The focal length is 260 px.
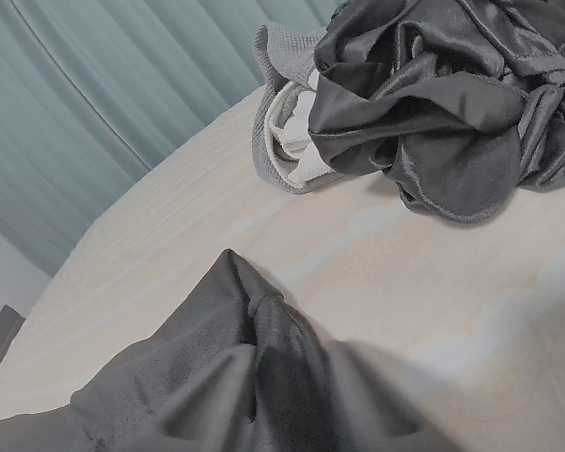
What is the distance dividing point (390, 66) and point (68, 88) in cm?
167.5

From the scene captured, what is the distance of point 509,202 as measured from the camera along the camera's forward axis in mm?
89

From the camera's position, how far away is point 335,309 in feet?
0.352

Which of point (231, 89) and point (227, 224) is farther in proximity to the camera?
point (231, 89)

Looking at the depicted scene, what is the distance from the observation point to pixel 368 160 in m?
0.110

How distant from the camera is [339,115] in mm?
92

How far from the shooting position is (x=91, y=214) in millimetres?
1520

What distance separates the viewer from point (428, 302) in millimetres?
87

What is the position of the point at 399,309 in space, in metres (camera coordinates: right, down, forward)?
(0.045, 0.032, 0.091)

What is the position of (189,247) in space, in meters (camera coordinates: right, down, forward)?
(-0.089, 0.021, 0.238)

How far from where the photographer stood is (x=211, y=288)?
0.169 meters

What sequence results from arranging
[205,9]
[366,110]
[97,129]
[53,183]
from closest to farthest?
[366,110]
[205,9]
[97,129]
[53,183]

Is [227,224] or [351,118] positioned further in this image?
[227,224]

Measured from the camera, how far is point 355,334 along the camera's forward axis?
95mm

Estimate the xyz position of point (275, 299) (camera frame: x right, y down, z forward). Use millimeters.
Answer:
(-4, 39, 134)

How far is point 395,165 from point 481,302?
0.204 feet

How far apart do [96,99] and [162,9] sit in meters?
0.589

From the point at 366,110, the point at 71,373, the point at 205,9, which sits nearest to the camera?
the point at 366,110

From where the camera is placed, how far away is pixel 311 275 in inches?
5.04

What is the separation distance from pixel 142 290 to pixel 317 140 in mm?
225

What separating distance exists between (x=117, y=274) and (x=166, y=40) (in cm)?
121.0

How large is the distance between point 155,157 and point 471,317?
155.5 cm

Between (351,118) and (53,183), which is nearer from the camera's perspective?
(351,118)
